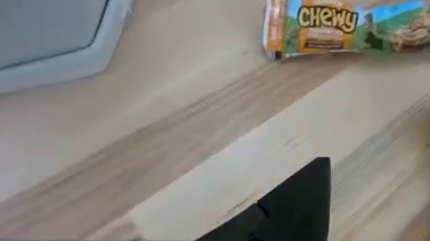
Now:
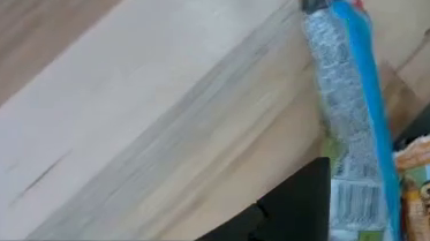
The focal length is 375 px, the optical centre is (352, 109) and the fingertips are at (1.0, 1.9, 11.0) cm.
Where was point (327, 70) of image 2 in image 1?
out of view
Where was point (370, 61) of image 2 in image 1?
out of view
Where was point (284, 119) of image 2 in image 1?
[411, 181]
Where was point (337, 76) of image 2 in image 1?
out of view
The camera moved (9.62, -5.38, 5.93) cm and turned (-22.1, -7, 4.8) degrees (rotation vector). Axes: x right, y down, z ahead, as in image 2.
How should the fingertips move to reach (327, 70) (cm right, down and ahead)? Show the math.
In image 1: out of view, so can't triangulate
Depth ~ 14.3 cm
Right of the camera = (x - centre x) * depth / focal length = (327 - 352) * 14.3 / 375 = -1.0 cm
Down from the camera = (y - centre y) * depth / focal length = (70 - 109) * 14.3 / 375 = -1.5 cm
Offset = (right, down, depth) - fingertips = (-1.0, -1.5, 14.3) - (1.0, 1.9, 11.0) = (-2.0, -3.4, 3.3) cm
Would the fingertips close on that exact spot? no
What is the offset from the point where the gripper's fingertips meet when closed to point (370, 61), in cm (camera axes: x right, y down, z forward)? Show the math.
In image 1: out of view, so can't triangulate
Depth ~ 14.2 cm
Right of the camera = (x - centre x) * depth / focal length = (370 - 352) * 14.2 / 375 = 0.7 cm
Down from the camera = (y - centre y) * depth / focal length = (61 - 109) * 14.2 / 375 = -1.8 cm
Offset = (right, down, depth) - fingertips = (0.7, -1.8, 14.2) - (1.0, 1.9, 11.0) = (-0.3, -3.7, 3.2) cm
Would the fingertips close on that exact spot? no
